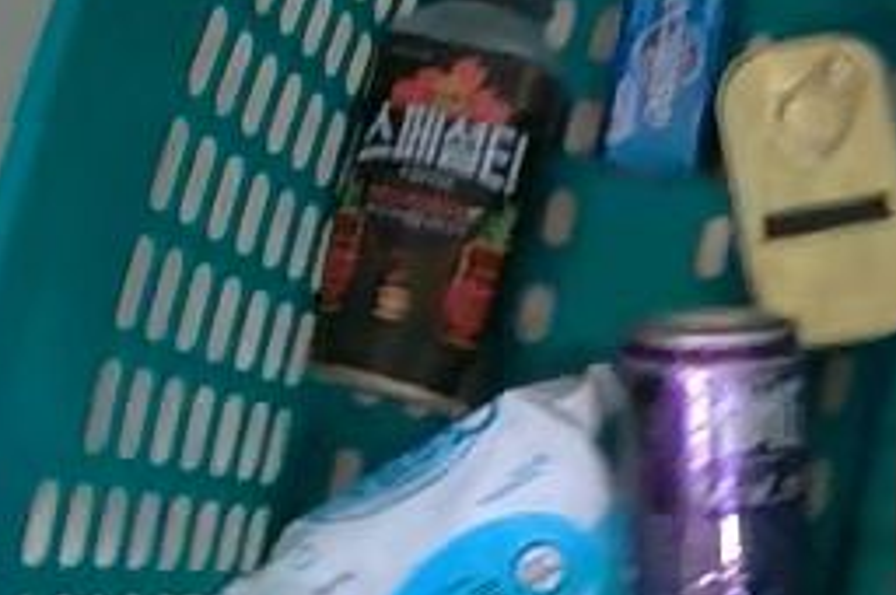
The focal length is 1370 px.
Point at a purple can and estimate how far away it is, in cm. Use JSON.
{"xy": [719, 376], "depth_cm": 39.0}
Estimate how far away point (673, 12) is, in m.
0.487
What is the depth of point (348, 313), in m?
0.442
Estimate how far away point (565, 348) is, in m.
0.493
